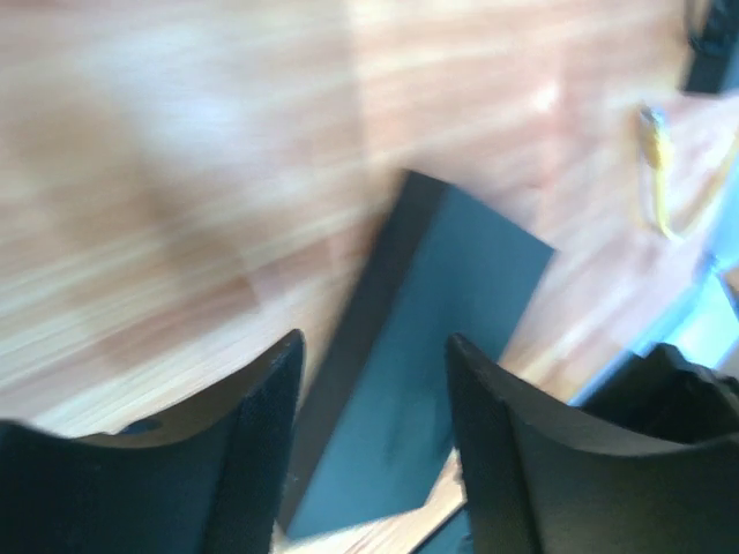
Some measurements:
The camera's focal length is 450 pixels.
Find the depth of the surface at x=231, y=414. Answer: 3.2 in
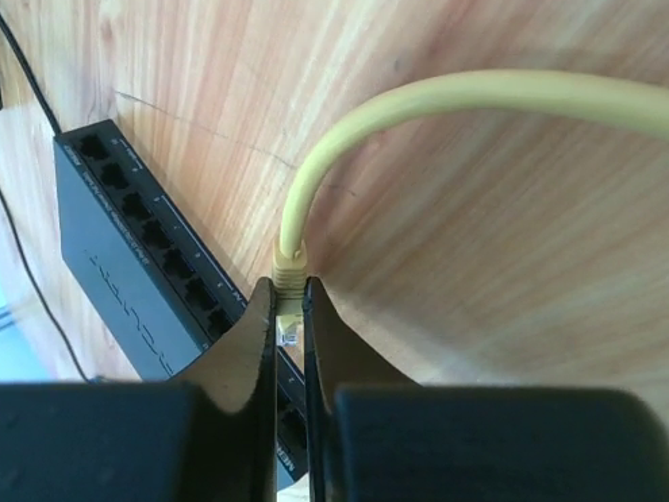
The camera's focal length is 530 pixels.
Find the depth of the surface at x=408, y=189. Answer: 4.5 in
